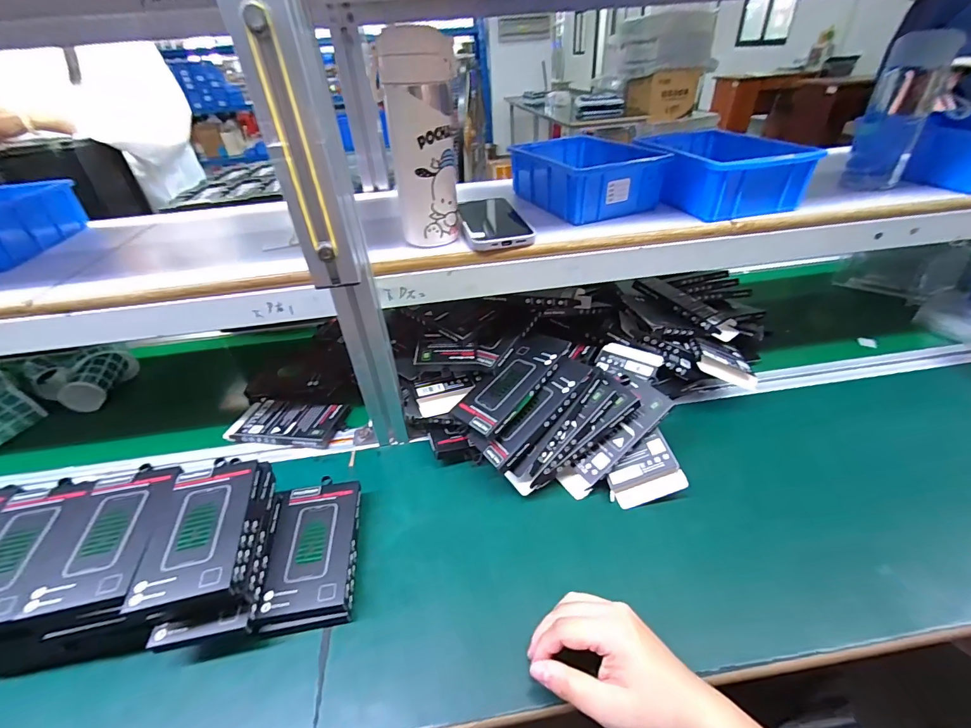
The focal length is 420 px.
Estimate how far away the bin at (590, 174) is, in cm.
56.1
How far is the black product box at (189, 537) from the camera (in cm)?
38.5
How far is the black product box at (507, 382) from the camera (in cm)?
50.9
